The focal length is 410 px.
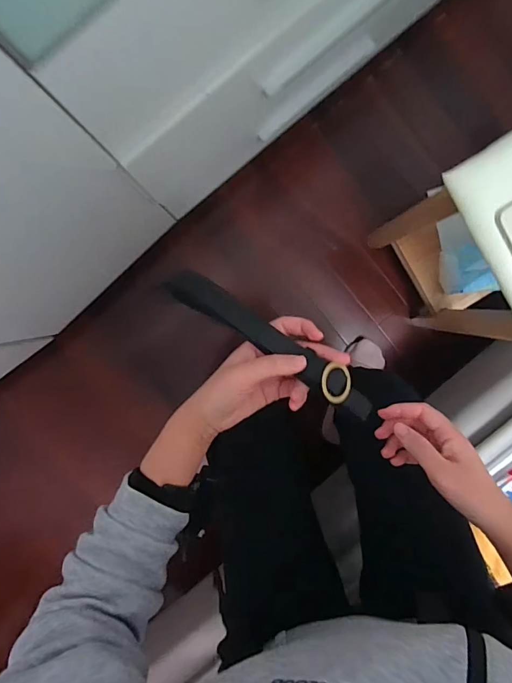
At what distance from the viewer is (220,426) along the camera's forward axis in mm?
421

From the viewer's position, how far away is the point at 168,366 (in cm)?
126.9

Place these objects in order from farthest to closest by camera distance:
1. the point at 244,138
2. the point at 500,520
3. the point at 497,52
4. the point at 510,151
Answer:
1. the point at 497,52
2. the point at 244,138
3. the point at 510,151
4. the point at 500,520

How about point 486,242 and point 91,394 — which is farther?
point 91,394

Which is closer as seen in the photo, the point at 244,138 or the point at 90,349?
the point at 244,138

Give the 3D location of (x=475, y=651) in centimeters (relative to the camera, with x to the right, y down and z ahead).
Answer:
(15.0, 21.1, 27.0)

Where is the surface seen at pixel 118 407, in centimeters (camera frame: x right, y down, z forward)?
(-41.7, 20.2, 128.2)

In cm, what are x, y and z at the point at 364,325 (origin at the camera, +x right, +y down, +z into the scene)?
(29.4, -4.3, 108.7)

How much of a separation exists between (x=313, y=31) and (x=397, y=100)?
0.560 meters

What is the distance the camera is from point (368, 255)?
1.036 meters

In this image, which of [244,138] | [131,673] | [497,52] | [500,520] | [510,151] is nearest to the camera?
[131,673]

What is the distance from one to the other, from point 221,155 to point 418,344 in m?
0.665

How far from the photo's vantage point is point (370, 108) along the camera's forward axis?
3.429ft

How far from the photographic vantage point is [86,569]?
0.371 m

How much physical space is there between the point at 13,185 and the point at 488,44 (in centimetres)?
116.2

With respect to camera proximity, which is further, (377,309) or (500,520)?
(377,309)

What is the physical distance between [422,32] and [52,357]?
4.120 ft

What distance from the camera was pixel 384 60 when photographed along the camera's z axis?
104.3 cm

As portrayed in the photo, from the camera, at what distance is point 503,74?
1018 mm

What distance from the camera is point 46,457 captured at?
4.188 ft

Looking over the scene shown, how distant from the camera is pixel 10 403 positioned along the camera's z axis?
3.750 feet

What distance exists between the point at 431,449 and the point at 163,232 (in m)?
0.757

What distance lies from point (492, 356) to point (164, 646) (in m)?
0.916
